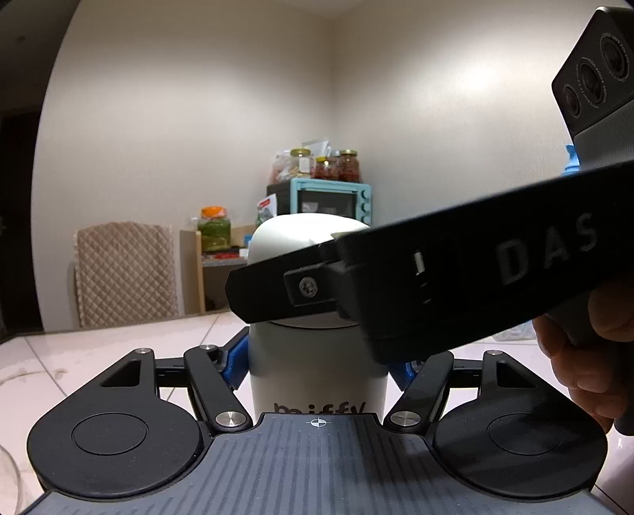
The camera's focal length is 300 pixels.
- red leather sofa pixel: no red leather sofa visible
- table in view: true
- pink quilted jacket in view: false
- the white bottle @ x=317, y=369 distance from viewpoint: 3.8 inches
